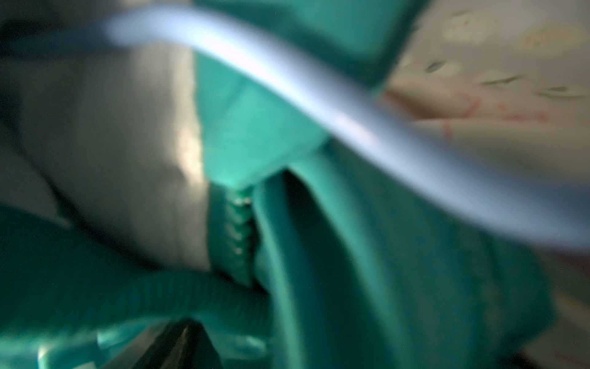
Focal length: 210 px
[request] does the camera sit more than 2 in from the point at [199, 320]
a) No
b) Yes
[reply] b
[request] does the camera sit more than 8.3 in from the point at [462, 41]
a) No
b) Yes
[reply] a
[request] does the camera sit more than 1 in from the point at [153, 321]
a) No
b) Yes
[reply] b
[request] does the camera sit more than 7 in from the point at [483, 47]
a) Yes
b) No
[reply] b
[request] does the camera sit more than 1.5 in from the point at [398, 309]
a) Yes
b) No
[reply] a
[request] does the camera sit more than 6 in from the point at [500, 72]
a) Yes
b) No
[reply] b
